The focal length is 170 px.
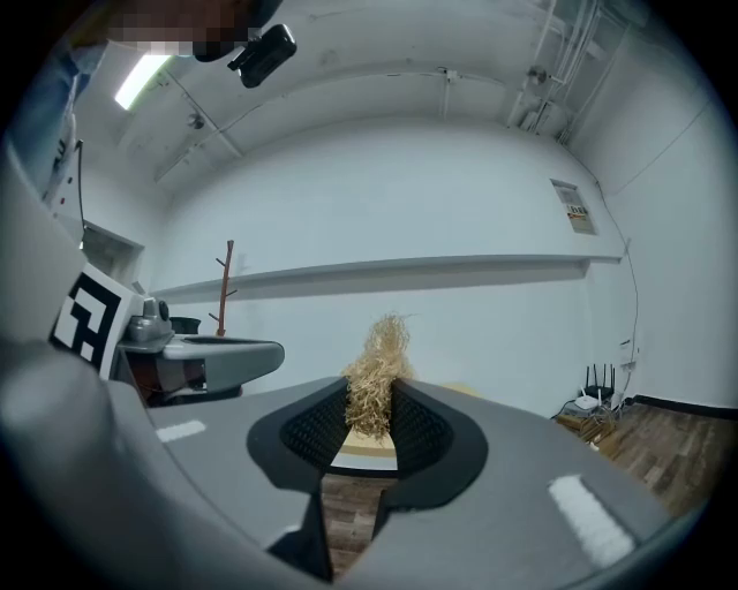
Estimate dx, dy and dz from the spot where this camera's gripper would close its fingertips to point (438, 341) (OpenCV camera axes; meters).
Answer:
(0.413, 0.241, 0.861)

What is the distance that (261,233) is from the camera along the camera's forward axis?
44.60 inches

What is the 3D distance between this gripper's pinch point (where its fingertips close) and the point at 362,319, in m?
0.96

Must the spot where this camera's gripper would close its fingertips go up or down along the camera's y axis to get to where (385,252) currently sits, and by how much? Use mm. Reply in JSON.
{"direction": "up", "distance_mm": 273}

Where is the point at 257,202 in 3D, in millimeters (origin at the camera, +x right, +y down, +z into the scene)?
(-945, -758, 1221)

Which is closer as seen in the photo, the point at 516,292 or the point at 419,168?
the point at 516,292

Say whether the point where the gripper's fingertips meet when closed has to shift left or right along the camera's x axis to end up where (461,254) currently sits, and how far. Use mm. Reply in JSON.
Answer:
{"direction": "right", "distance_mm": 520}

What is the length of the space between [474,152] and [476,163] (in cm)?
13.7

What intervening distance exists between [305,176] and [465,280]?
1.42 meters

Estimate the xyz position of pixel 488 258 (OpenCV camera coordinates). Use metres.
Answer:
(0.720, -0.203, 0.931)

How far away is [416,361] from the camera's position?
0.96 meters

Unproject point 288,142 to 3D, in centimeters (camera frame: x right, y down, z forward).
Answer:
(-84.2, -155.7, 137.5)

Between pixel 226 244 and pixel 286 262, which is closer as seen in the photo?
pixel 286 262

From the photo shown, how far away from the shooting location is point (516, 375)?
2.761 feet

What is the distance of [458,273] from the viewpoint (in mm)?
1030

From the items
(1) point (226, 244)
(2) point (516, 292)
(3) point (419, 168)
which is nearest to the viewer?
(2) point (516, 292)

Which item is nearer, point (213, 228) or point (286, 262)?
point (286, 262)

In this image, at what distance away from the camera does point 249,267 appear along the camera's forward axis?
108.1 cm

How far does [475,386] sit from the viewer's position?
2.871 ft

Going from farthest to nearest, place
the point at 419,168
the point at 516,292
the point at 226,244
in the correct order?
the point at 226,244, the point at 419,168, the point at 516,292

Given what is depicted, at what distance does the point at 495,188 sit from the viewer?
95.4 cm

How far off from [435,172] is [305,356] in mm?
1543

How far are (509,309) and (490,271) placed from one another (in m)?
0.27

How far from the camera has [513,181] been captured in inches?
37.24

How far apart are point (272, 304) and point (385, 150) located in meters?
1.47

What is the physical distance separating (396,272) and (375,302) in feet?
0.76

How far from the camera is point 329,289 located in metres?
1.13
